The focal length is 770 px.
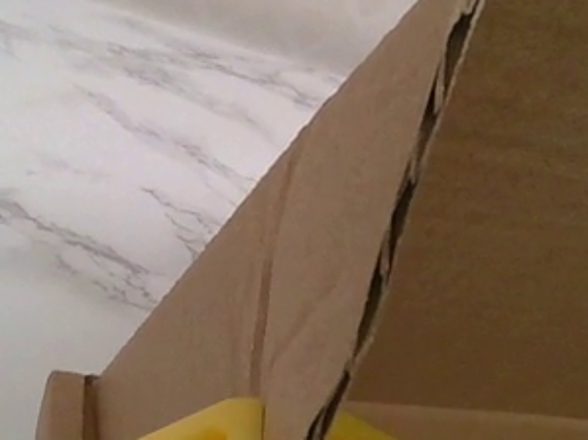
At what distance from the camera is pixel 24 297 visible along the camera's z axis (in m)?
0.266

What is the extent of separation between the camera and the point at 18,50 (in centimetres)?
39.4

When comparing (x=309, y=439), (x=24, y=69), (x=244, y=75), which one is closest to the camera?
(x=309, y=439)

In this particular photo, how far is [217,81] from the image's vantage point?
0.449 m

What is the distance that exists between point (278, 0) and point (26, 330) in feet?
1.085

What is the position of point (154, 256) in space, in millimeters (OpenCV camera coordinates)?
(-57, 15, 310)

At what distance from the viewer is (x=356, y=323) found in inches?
2.74

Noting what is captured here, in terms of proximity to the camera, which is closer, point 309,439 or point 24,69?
point 309,439

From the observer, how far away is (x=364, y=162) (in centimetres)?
7.9

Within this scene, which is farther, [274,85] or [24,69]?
[274,85]

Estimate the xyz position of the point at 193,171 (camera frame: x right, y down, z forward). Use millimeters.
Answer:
(-48, -23, 368)

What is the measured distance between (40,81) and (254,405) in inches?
12.93

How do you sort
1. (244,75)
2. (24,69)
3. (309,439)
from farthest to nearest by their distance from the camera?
(244,75) → (24,69) → (309,439)

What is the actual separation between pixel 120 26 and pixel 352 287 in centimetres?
42.2

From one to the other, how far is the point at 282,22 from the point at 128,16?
10.9cm

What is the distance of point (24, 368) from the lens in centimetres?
24.3

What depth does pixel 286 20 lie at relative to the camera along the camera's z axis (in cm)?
52.7

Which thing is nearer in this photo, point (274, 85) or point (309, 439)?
point (309, 439)

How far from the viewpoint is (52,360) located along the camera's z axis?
250mm

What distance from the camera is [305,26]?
53.2 centimetres

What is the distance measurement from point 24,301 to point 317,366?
0.214 m

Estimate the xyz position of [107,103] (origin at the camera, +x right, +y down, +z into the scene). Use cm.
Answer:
(-9.5, -5.9, 38.7)
